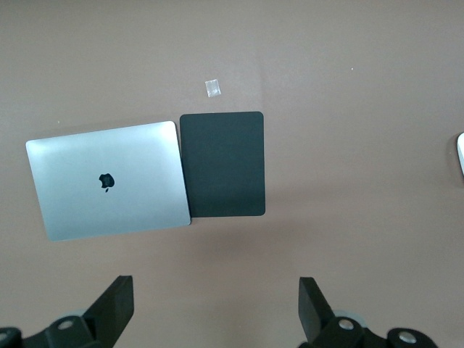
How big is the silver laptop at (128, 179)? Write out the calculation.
Real span ≈ 30.0 cm
Edge pixels: (37, 192), (182, 172)
Span in pixels = √((182 − 37)² + (192 − 172)²) = 146 px
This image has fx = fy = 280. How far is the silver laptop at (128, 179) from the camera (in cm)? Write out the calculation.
Depth = focal length × real span / span in pixels = 280 × 30.0 / 146 = 57.5 cm
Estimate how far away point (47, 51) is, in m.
0.53
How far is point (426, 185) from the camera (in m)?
0.55
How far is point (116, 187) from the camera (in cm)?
55.7
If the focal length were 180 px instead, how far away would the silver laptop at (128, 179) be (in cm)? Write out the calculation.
Depth = focal length × real span / span in pixels = 180 × 30.0 / 146 = 37.0 cm
